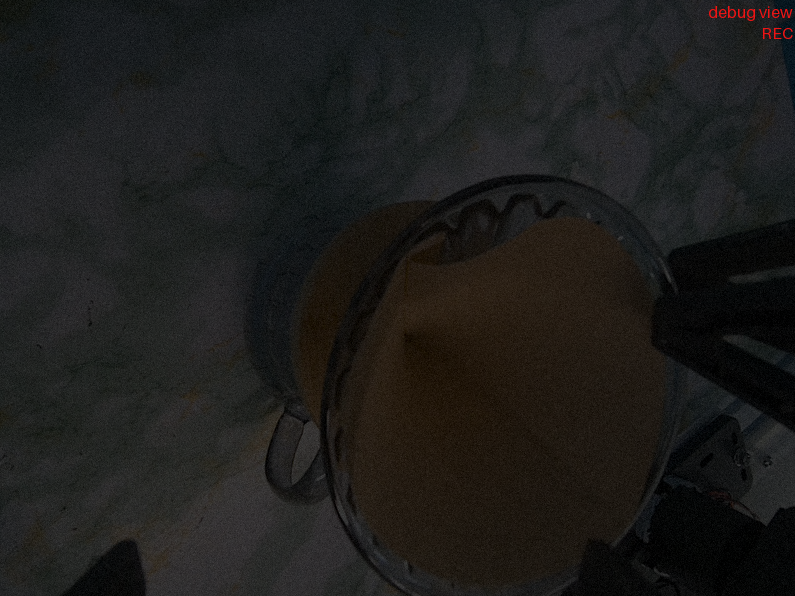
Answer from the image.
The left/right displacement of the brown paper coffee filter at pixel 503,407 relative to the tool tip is 51 mm right.
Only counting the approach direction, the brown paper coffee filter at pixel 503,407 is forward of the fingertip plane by 71 mm.
